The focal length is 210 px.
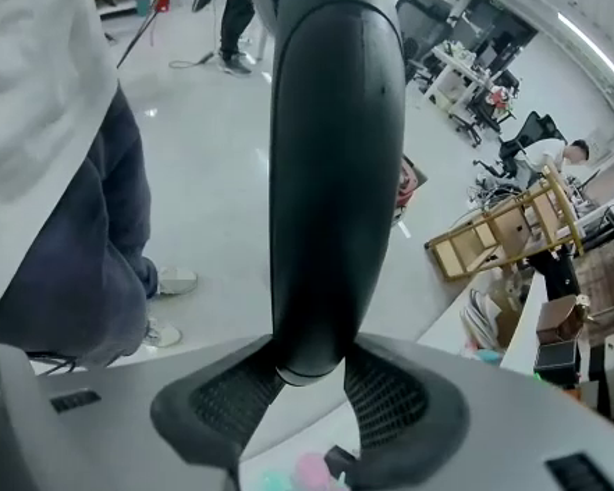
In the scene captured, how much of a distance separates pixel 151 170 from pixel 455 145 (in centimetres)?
311.5

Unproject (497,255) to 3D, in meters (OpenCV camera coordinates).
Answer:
(1.447, 0.095, 1.271)

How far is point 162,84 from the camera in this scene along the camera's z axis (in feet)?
3.616

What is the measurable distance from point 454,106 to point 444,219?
2.736 meters

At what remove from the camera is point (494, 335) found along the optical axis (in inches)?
33.25

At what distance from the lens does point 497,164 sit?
257.8 centimetres

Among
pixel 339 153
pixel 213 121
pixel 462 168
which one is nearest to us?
pixel 339 153

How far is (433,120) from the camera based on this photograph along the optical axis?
226.9 cm

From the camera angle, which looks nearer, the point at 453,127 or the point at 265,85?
the point at 265,85

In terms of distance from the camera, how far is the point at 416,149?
171.3 centimetres

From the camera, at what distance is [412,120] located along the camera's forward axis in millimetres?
1984

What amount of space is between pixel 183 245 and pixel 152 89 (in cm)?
125.0

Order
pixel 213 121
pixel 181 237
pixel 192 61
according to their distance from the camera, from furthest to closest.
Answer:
1. pixel 192 61
2. pixel 213 121
3. pixel 181 237

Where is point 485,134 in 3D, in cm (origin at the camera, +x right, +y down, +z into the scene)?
(331.3, -202.7, 287.7)

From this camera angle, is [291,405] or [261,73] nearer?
[291,405]

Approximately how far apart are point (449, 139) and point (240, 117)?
2488 mm

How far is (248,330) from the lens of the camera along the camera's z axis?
76.1 centimetres

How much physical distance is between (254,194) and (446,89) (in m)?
3.675

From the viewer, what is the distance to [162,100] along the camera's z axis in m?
1.044

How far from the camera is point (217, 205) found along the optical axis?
0.907 meters

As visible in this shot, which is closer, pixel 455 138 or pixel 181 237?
pixel 181 237

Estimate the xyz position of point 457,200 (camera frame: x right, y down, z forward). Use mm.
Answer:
(1324, -378, 1587)

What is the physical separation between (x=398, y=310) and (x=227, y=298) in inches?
31.48
